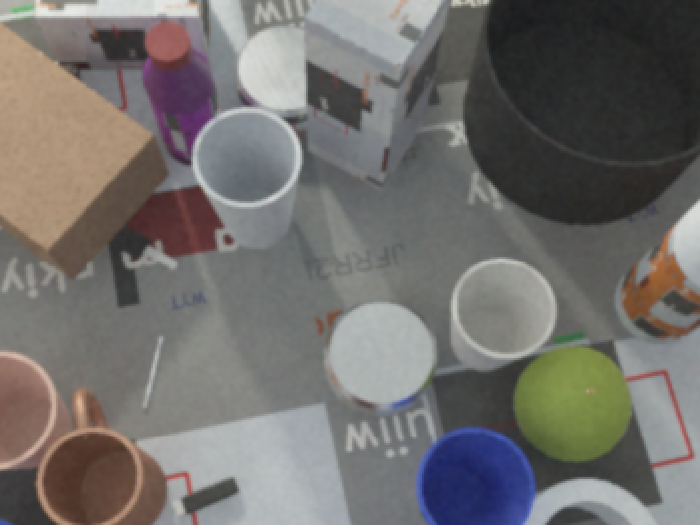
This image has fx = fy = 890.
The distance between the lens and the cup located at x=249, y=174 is 708 millimetres.
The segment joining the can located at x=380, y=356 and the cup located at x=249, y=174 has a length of 181 millimetres.
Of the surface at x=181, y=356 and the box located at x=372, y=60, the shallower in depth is the box located at x=372, y=60.
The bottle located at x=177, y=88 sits 639 millimetres from the camera.
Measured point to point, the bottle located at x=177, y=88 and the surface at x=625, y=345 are 394 millimetres apart.
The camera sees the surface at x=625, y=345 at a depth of 699 millimetres.
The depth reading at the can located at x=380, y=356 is 654 millimetres.
